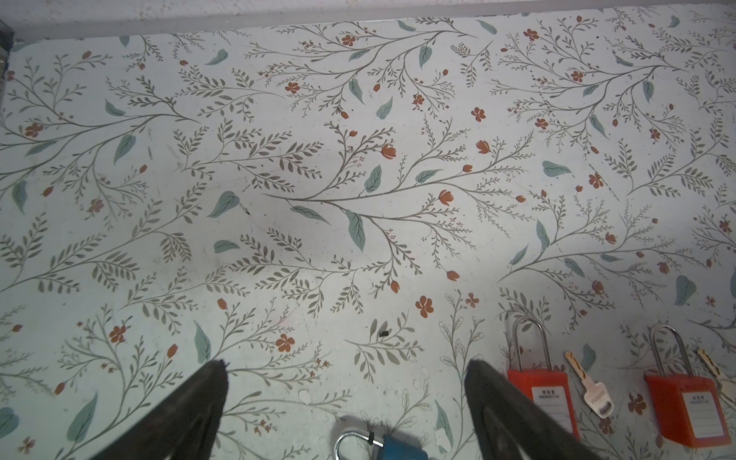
In which horizontal direction in the image should the gripper be moved to line up with the smaller red padlock at (545,387)?
a: right
b: left
Answer: a: right
Which lateral direction should the end effector move to line up with the key at (596,396)?
a: left
b: right
Answer: b: right
